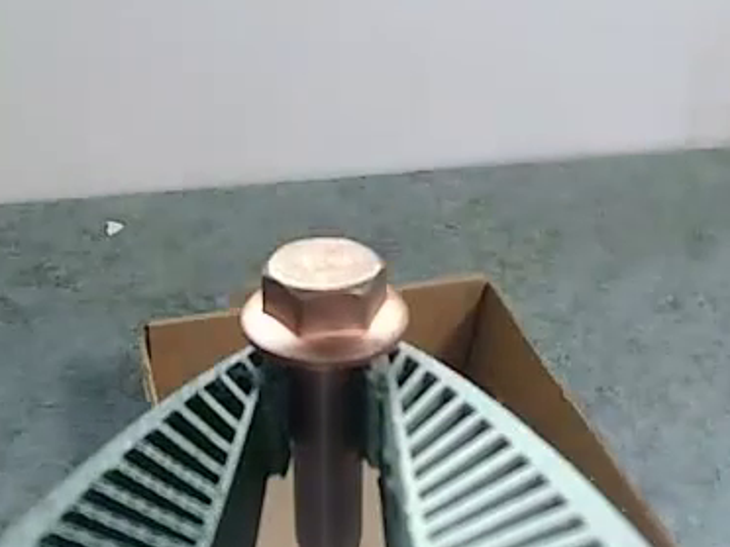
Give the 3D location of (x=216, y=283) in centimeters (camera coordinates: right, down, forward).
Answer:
(-7.6, 0.5, 45.1)

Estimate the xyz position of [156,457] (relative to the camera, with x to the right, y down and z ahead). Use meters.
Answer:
(-0.025, 0.022, 0.105)

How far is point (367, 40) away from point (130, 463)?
1.361 ft

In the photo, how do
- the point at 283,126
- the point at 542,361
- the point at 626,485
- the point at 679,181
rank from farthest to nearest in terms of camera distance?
the point at 679,181
the point at 283,126
the point at 542,361
the point at 626,485

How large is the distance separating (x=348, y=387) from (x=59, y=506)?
0.037 meters

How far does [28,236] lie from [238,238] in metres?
0.110

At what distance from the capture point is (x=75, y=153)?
0.477m

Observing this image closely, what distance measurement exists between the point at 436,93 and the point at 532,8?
73 millimetres

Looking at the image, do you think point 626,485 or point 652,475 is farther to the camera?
point 652,475

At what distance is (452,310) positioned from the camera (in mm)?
402

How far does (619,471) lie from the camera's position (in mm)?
329

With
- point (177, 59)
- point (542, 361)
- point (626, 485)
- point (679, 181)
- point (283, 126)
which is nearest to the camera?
point (626, 485)

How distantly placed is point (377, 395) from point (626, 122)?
51.8 centimetres

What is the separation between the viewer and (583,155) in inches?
23.48

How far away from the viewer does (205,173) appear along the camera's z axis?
0.511m

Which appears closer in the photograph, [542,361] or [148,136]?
[542,361]

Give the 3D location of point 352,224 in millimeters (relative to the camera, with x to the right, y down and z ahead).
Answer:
(-7, -28, 504)

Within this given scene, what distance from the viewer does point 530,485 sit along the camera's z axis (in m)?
0.097

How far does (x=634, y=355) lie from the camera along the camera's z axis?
1.470 ft

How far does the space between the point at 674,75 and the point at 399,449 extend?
0.534m

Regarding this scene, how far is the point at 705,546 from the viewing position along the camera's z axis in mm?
366

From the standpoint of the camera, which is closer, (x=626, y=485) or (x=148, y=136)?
(x=626, y=485)

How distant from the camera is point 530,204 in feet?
1.781
